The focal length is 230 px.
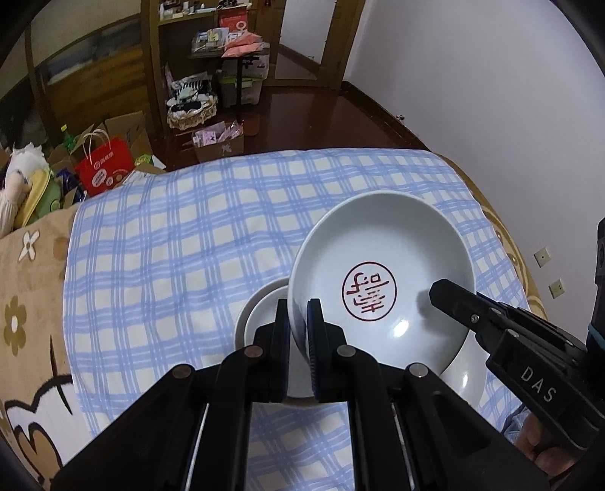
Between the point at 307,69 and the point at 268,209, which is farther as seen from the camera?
the point at 307,69

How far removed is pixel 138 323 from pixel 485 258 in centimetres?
61.0

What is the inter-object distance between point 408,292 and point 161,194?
37.7 cm

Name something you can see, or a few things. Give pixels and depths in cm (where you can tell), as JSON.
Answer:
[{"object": "red bag", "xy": [103, 165]}, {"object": "bowl", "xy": [382, 279], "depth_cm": 15.4}, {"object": "small white dish", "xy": [261, 309], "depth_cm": 22.4}, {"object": "blue-checked cloth", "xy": [181, 245], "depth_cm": 30.6}]

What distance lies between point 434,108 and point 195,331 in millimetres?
1660

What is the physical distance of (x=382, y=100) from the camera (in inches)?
59.55

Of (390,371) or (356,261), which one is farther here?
(356,261)

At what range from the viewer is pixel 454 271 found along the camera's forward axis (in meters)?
0.13

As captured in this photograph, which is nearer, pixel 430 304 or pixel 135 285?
pixel 430 304

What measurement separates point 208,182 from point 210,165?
0.06 meters

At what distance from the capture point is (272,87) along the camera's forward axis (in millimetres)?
1631

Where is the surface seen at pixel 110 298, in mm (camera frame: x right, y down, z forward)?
(-260, 72, 237)

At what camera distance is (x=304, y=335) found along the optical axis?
0.12 meters

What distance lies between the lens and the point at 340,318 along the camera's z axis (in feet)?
0.48

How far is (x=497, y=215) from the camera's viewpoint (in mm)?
486

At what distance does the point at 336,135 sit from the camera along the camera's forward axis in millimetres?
1351

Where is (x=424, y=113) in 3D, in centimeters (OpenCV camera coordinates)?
(83.8, -89.3, 122.0)

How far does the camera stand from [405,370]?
0.07 m
